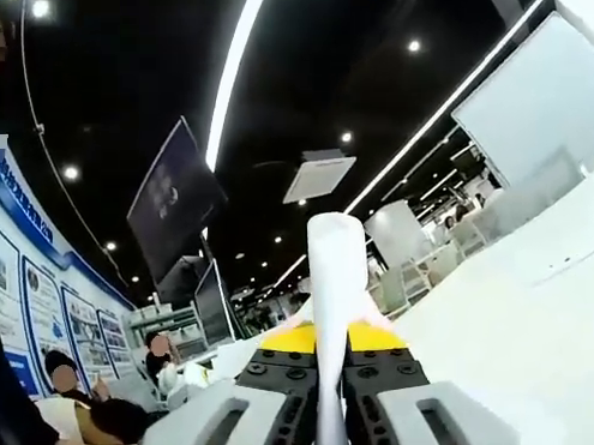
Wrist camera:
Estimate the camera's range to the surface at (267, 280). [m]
5.77 m
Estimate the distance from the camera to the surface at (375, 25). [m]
1.99 m
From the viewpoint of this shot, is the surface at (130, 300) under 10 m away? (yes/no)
yes
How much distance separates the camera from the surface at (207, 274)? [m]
0.77 m
